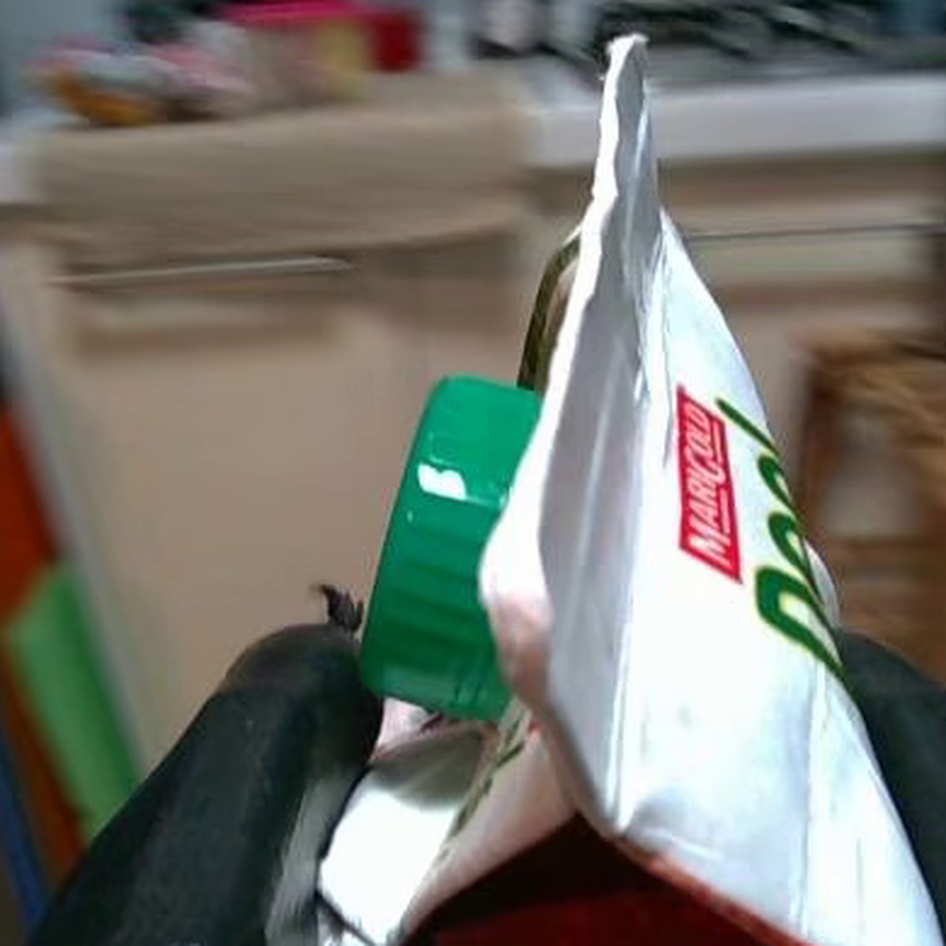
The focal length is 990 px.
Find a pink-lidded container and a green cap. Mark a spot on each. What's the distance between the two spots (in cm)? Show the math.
Pink-lidded container: pixel (335, 32), depth: about 67.7 cm
Green cap: pixel (425, 656), depth: about 8.2 cm
Difference in the image plane: about 39.0 cm
Depth difference = 67.7 - 8.2 = 59.5 cm
Distance = sqrt(difference in the image plane^2 + depth difference^2) = sqrt(39.0^2 + 59.5^2) = 71.1 cm
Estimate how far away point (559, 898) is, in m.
0.061
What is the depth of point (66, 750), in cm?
83.9
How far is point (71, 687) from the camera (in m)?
0.841
